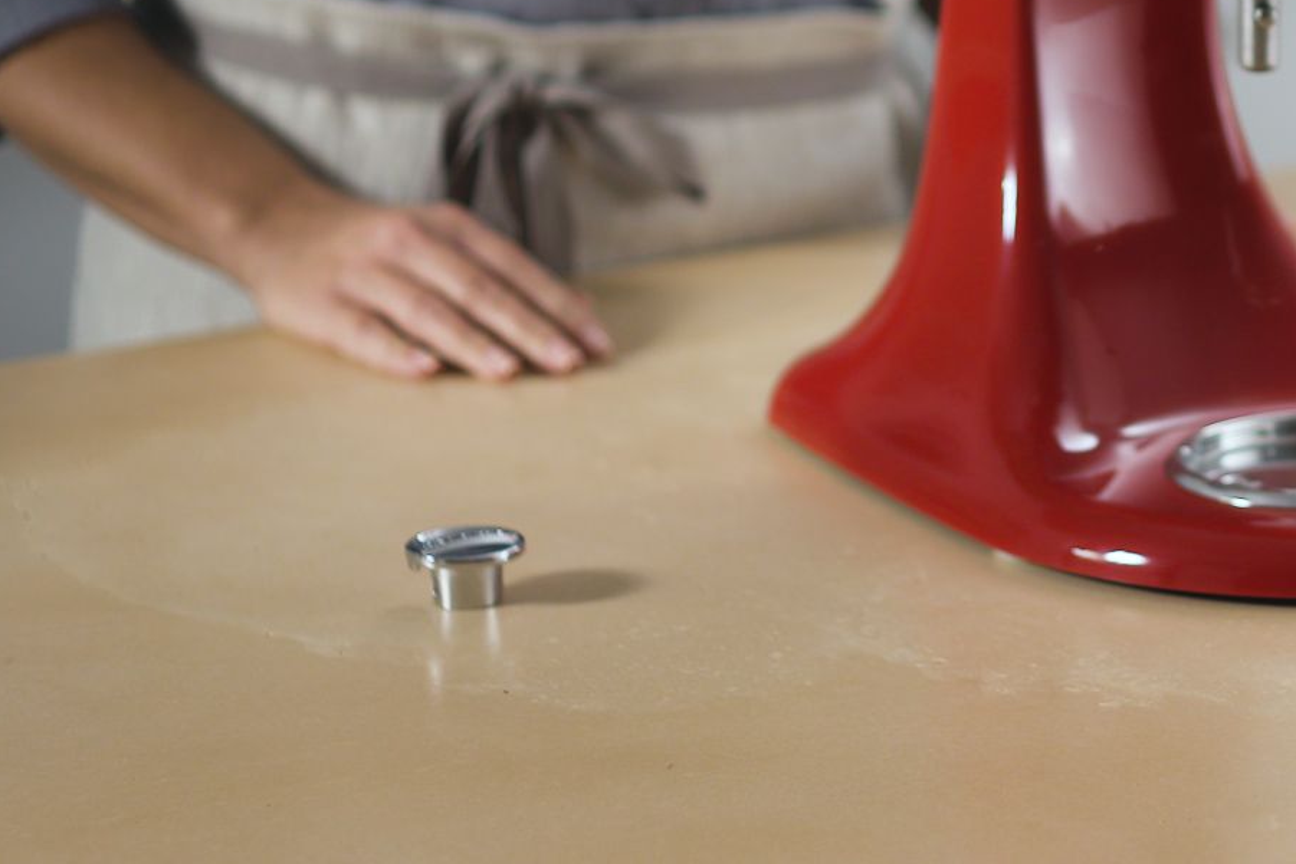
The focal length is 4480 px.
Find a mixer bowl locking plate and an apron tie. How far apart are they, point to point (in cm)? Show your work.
Mixer bowl locking plate: pixel (1282, 462), depth ≈ 134.3 cm
Apron tie: pixel (534, 147), depth ≈ 175.5 cm
Gap in the image plane ≈ 30.8 cm
Depth gap = 175.5 - 134.3 = 41.2 cm
Straight-line distance = sqrt(gap in the image plane^2 + depth gap^2) = sqrt(30.8^2 + 41.2^2) = 51.4 cm
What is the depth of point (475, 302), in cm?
147.9
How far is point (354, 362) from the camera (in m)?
1.493
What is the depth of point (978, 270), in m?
1.376
